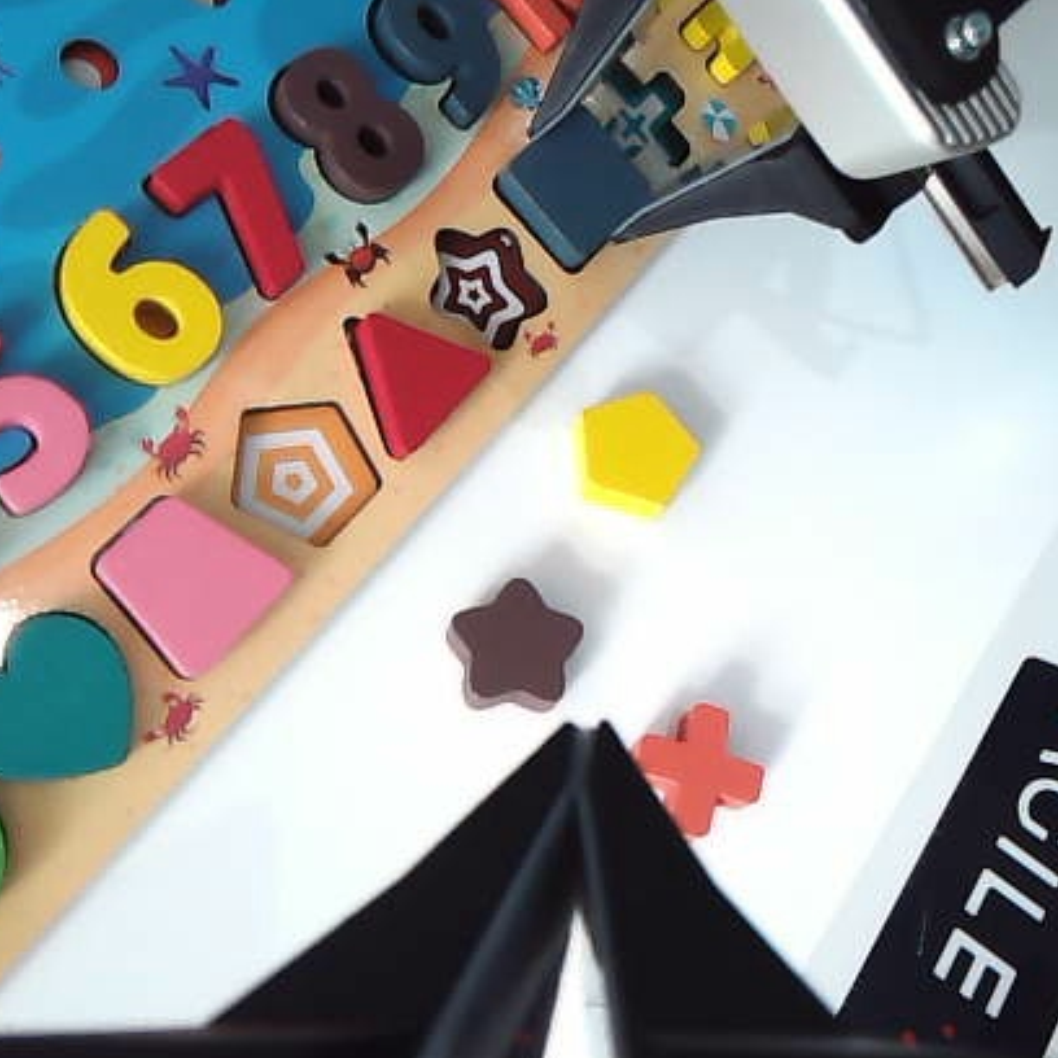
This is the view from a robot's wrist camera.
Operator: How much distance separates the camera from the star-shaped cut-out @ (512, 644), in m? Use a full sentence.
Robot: In this image, the depth of the star-shaped cut-out @ (512, 644) is roughly 0.292 m.
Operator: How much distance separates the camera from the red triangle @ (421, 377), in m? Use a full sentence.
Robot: In this image, the depth of the red triangle @ (421, 377) is roughly 0.298 m.
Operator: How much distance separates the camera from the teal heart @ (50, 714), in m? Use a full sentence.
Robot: In this image, the depth of the teal heart @ (50, 714) is roughly 0.249 m.
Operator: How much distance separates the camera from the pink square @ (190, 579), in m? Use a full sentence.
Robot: In this image, the depth of the pink square @ (190, 579) is roughly 0.264 m.
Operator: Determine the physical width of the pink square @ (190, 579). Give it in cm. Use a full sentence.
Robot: A gripper closing on the pink square @ (190, 579) needs an opening of about 3.5 cm.
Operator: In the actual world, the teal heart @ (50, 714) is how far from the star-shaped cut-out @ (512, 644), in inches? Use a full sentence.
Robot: Measured in 3D, the distance from the teal heart @ (50, 714) to the star-shaped cut-out @ (512, 644) is 4.0 in.
